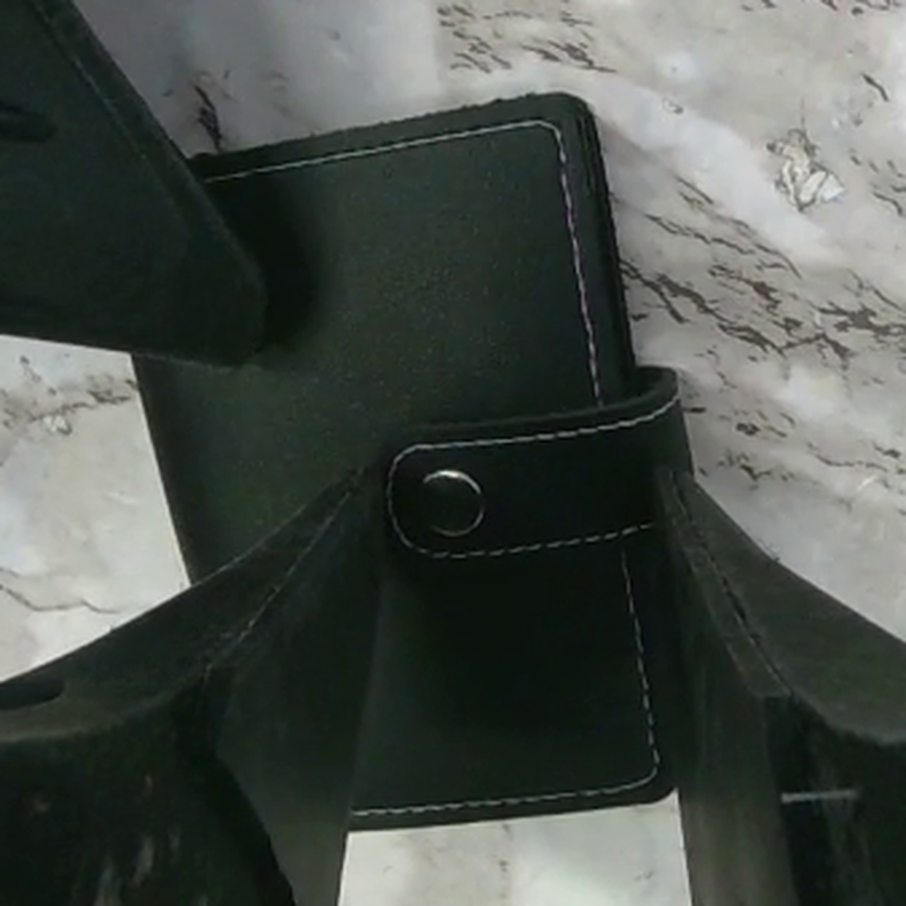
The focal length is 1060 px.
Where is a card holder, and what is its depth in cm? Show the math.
Position in the image: (451, 347)
Endpoints: (360, 129), (490, 816)
Size in the image = sqrt((490 - 360)^2 + (816 - 129)^2) = 699 px
Real size: about 10.4 cm
Distance = focal length * real size / size in the image = 1060 * 10.4 / 699 = 15.8 cm
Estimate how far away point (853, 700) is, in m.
0.071
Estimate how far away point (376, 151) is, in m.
0.145
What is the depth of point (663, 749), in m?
0.156
